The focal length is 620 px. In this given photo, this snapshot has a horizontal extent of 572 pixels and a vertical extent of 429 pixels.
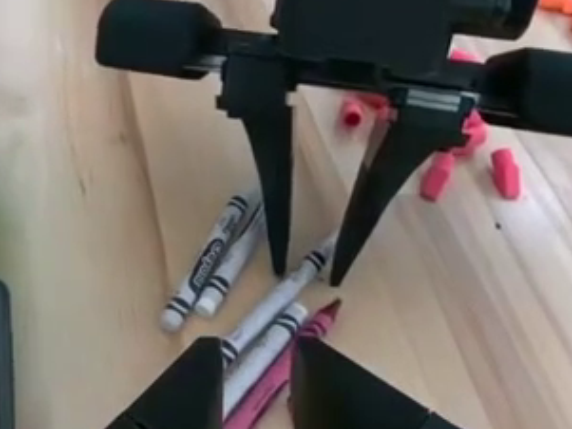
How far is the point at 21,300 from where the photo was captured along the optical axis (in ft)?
0.752

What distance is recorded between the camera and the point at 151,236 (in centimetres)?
26.4

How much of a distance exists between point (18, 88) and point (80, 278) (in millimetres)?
120

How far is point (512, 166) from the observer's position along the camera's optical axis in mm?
332

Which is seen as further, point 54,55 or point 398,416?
point 54,55

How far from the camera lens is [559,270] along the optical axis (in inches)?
12.00

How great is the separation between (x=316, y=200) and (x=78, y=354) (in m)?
0.133

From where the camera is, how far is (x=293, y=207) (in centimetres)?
29.2

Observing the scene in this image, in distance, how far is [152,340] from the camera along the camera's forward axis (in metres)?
0.232

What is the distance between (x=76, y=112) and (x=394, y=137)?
0.512ft

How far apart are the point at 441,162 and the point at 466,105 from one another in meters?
0.081

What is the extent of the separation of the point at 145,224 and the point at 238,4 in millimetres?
184

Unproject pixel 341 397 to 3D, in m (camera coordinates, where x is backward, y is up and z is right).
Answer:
(-0.080, -0.024, 0.007)

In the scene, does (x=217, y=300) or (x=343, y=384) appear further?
(x=217, y=300)

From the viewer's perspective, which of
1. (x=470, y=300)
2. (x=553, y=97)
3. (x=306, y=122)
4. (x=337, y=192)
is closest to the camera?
(x=553, y=97)

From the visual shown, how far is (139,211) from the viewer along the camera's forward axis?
27.0 centimetres

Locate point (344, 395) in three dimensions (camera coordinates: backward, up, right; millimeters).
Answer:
(-81, -24, 7)

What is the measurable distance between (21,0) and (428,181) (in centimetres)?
24.8

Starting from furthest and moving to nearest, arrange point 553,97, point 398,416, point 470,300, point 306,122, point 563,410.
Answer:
point 306,122 > point 470,300 > point 563,410 > point 553,97 > point 398,416

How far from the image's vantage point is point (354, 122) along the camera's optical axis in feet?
1.101

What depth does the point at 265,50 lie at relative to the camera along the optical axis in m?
0.245

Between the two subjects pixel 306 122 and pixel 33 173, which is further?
pixel 306 122

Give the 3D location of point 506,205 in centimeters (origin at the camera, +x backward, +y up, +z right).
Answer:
(-32.6, 0.4, 10.8)
